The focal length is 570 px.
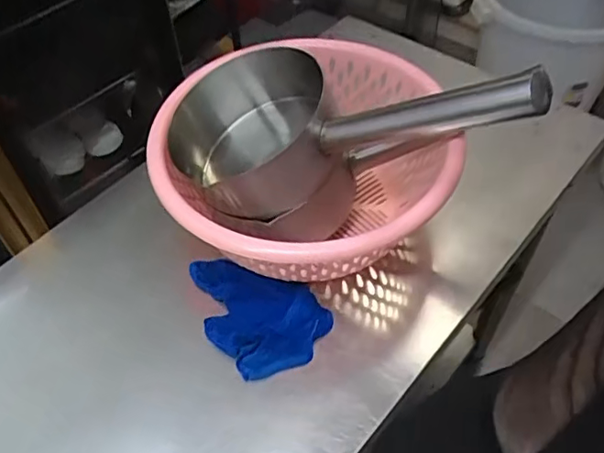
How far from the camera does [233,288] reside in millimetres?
698

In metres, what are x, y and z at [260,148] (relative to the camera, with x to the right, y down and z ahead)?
(-0.055, -0.104, 0.758)

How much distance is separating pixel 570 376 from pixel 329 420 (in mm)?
391

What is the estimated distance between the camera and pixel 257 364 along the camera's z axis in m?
0.647

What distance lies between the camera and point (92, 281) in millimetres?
725

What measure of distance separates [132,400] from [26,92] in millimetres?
1385

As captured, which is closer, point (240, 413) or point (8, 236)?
point (240, 413)

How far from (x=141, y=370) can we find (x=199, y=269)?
0.468ft

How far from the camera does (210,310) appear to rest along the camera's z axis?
27.38 inches

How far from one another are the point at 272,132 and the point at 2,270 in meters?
0.394

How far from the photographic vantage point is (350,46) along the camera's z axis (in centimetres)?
75.8

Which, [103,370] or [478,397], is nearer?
[478,397]

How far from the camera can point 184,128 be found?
659mm

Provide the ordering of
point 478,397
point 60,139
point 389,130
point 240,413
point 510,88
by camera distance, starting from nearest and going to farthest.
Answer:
point 478,397 → point 510,88 → point 389,130 → point 240,413 → point 60,139

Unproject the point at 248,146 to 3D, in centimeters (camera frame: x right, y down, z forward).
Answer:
(-7.0, -10.5, 74.8)

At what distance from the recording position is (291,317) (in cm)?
65.9

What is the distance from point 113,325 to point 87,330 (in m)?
0.032

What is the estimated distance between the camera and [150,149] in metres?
0.669

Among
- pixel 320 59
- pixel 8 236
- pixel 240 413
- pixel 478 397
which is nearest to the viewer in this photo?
pixel 478 397

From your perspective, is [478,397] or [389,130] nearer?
[478,397]

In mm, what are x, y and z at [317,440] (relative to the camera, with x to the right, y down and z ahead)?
(16, 223, 599)

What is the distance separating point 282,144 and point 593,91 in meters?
1.363

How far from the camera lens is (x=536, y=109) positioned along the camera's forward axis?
1.554 ft
